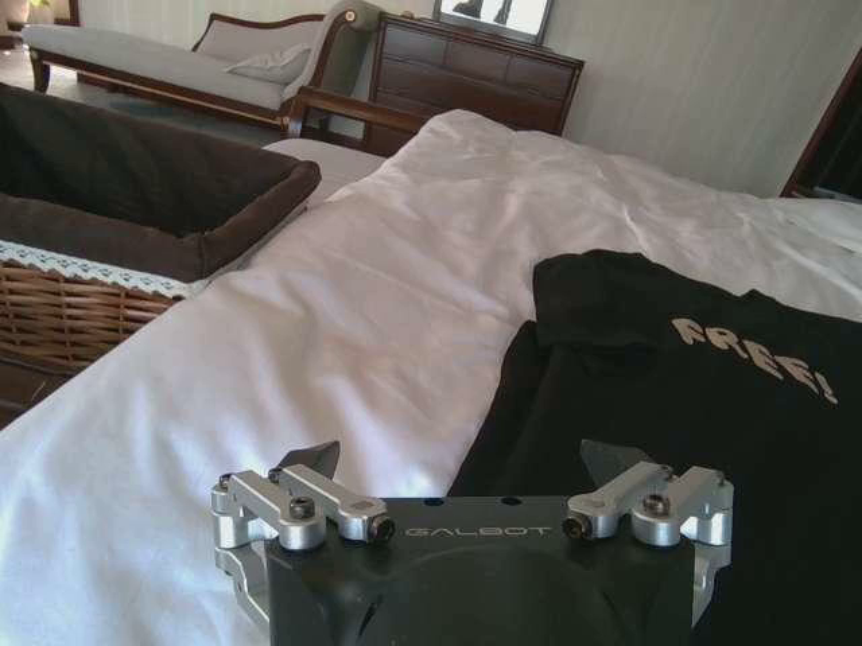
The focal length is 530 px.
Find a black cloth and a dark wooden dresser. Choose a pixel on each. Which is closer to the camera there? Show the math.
Black cloth: at (639, 355), depth ≈ 44.7 cm
Dark wooden dresser: at (435, 67), depth ≈ 288.2 cm
Depths: 44.7 < 288.2
Answer: black cloth
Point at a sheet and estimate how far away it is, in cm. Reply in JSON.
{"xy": [364, 333], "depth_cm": 39.1}
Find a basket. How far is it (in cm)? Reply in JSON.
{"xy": [61, 322], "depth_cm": 43.1}
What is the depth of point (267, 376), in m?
0.319
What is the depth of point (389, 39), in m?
2.844
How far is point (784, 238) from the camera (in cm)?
114.1
